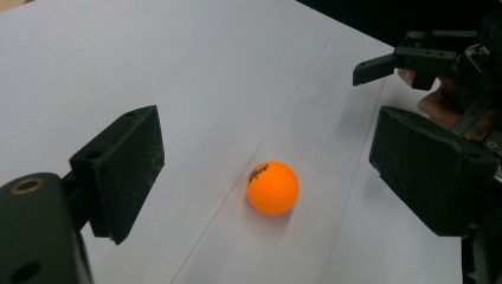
Not the length, the width: how wide is the ball near (273,188) in cm?
3.8 centimeters

